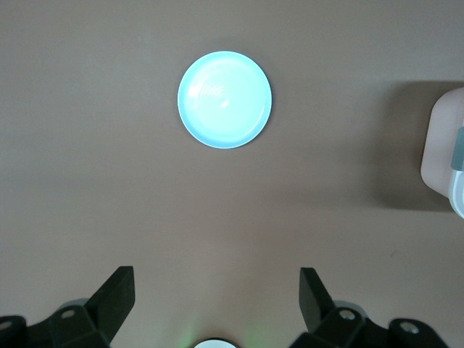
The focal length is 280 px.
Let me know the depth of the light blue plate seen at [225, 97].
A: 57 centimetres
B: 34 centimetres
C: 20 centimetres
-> A
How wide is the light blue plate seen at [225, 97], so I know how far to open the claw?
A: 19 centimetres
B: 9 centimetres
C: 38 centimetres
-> A
